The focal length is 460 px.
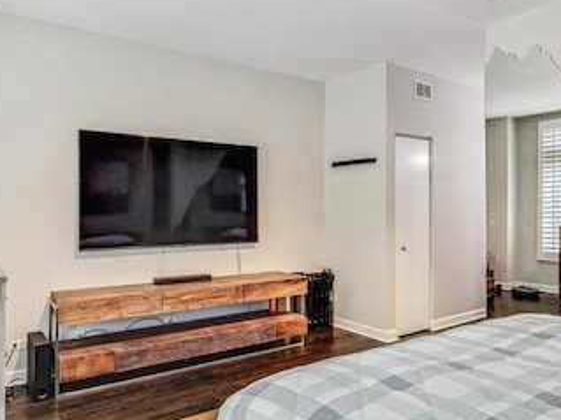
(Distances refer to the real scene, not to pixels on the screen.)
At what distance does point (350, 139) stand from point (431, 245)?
1390 mm

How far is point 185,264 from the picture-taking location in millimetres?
4035

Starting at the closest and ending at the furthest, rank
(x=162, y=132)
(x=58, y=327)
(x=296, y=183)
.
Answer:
(x=58, y=327) < (x=162, y=132) < (x=296, y=183)

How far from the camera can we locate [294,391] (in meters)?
1.38

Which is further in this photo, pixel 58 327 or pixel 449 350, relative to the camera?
pixel 58 327

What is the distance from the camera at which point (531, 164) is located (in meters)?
3.26

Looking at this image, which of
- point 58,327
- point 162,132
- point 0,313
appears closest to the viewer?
point 0,313

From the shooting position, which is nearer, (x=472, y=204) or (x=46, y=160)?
(x=46, y=160)

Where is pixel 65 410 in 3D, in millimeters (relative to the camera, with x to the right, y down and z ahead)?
(-1362, 1268, 2864)

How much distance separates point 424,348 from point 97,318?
7.64ft

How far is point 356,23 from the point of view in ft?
11.4

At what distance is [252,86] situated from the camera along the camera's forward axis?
4.50 m

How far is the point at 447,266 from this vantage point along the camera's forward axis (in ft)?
16.3

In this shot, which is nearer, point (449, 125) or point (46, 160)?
point (46, 160)

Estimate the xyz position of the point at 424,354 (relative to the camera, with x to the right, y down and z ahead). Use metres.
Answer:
(0.52, 0.52, 1.68)

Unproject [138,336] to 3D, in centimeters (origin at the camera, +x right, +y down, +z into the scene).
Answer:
(-110, 97, 348)

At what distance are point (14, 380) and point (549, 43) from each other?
4.46 metres

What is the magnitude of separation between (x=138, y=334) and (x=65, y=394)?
0.64m

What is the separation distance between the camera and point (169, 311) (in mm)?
3574

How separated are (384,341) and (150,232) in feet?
7.93

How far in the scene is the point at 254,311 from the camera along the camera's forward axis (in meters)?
4.35

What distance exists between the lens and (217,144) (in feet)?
13.5

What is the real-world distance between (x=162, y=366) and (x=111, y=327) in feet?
1.66
